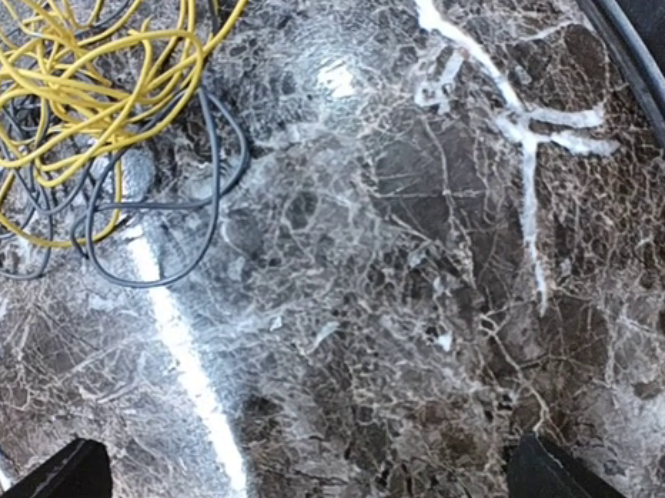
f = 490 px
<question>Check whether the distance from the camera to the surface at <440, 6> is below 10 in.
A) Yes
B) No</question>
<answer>A</answer>
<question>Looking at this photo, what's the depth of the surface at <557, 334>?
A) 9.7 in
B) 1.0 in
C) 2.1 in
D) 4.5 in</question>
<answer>D</answer>
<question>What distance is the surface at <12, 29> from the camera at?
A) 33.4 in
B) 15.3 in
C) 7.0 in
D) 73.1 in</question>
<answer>C</answer>
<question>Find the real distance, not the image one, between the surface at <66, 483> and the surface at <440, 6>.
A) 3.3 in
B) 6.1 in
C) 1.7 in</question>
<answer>B</answer>
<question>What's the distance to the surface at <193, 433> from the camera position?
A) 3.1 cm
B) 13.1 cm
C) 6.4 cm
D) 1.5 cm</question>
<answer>B</answer>
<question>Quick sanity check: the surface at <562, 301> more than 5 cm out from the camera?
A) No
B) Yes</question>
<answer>B</answer>
